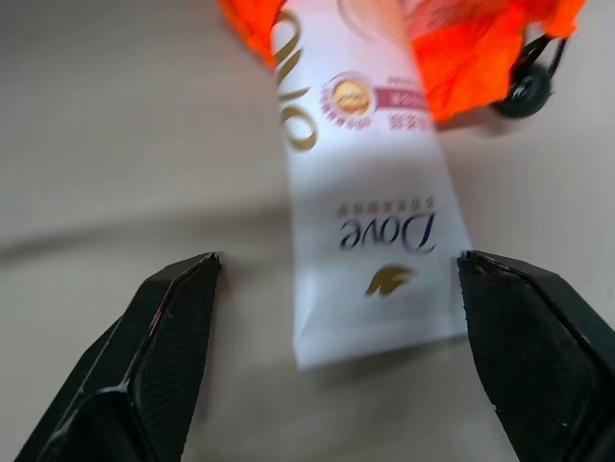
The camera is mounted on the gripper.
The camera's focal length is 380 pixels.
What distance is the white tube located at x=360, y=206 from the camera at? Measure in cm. 9.7
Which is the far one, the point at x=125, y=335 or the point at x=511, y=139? point at x=511, y=139
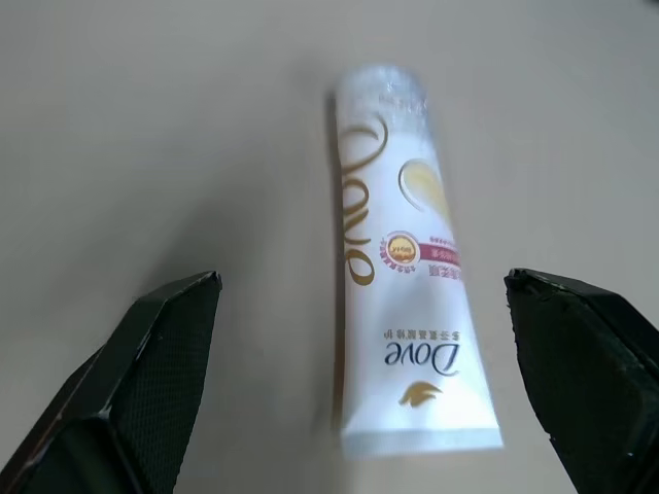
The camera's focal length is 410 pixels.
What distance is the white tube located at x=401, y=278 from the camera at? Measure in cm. 14.4
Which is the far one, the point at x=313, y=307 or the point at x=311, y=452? point at x=313, y=307
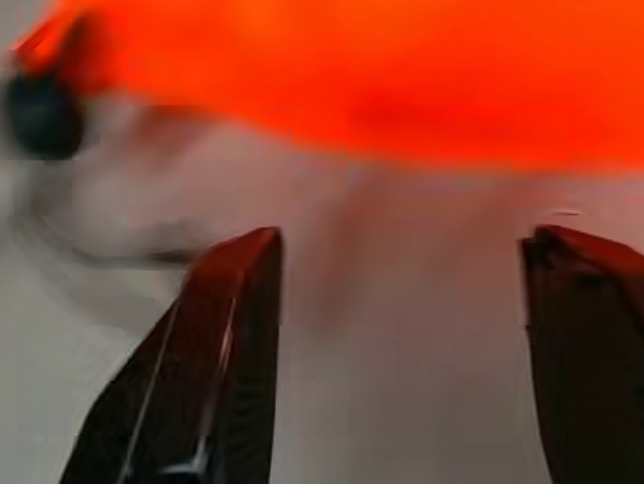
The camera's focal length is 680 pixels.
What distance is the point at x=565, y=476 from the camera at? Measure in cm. 8.2
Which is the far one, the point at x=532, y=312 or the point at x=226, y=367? point at x=532, y=312
